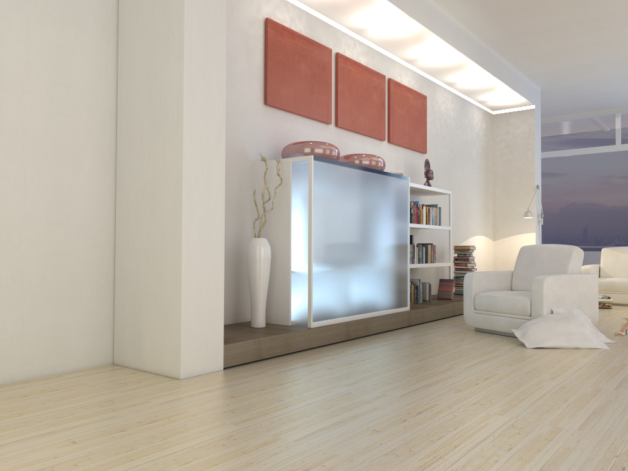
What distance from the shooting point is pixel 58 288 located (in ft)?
11.5

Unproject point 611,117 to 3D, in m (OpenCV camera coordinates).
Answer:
(6.06, -2.40, 11.26)

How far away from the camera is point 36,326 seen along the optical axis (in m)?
3.39

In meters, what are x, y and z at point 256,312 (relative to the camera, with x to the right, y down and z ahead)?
(-0.46, 0.61, 4.43)

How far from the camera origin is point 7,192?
3262 mm

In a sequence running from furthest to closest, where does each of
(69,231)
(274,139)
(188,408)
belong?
(274,139) → (69,231) → (188,408)

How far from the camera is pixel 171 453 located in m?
2.15

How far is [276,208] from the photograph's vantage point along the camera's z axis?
184 inches

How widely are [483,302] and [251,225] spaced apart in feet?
7.67

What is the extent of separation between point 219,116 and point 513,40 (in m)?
5.27

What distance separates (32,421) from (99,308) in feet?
4.11

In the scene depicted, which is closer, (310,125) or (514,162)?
(310,125)

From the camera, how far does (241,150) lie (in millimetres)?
4778

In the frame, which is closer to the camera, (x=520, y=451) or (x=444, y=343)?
(x=520, y=451)

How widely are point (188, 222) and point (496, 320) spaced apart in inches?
125

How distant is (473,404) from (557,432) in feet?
1.60

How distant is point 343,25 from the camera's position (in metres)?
6.02

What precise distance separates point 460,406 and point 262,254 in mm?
2090

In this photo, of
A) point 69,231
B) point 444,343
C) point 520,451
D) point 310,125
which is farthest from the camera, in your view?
point 310,125

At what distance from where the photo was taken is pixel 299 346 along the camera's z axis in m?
4.26

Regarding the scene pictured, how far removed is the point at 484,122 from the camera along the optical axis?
938 centimetres

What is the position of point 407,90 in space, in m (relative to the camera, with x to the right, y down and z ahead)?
(1.20, -1.87, 7.12)

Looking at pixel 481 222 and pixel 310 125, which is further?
pixel 481 222
